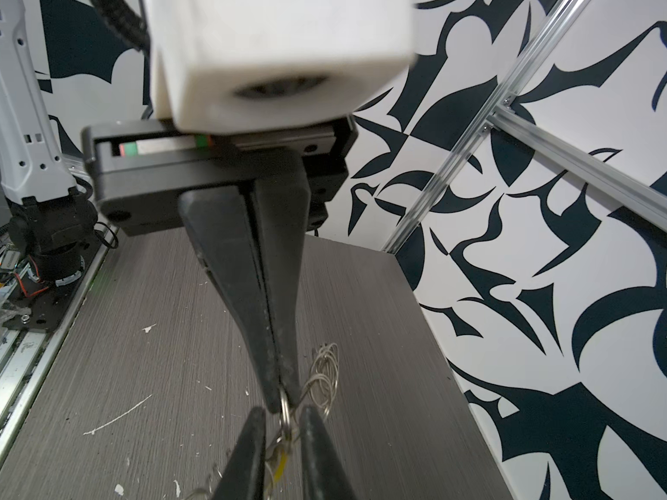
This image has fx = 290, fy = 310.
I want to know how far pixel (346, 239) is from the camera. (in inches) 36.2
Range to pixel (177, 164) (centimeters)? 8.9
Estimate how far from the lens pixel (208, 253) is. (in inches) 3.5
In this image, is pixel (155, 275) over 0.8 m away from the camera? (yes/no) No.
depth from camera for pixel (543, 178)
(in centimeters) 63.4
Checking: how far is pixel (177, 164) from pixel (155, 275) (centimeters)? 47.6
